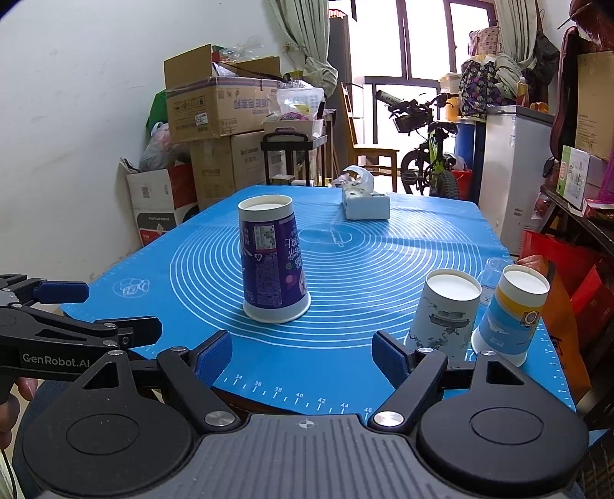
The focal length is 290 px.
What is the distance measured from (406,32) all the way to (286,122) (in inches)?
103.00

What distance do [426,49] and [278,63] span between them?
230.1 cm

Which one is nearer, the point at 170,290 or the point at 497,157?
the point at 170,290

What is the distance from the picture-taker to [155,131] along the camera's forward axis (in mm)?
1131

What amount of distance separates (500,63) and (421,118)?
829 millimetres

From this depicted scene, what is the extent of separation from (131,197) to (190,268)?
44.97 inches

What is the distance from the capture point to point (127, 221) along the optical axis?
49.93 inches

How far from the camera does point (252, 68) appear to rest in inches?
43.36

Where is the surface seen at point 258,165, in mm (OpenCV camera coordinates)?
(-205, -435, 1124)

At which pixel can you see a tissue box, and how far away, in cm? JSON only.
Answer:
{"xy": [365, 202], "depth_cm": 55.0}

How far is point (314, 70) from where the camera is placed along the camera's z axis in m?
1.623

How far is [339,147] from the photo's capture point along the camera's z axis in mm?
2043

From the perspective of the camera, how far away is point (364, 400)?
8.52 inches

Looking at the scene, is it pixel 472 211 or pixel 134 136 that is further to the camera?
pixel 134 136

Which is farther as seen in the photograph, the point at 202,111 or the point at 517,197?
the point at 517,197

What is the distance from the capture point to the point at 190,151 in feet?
3.730

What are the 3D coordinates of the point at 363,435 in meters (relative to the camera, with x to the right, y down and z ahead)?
(0.012, 0.034, 0.052)

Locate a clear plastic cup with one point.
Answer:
(495, 269)

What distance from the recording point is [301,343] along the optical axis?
28.1 cm
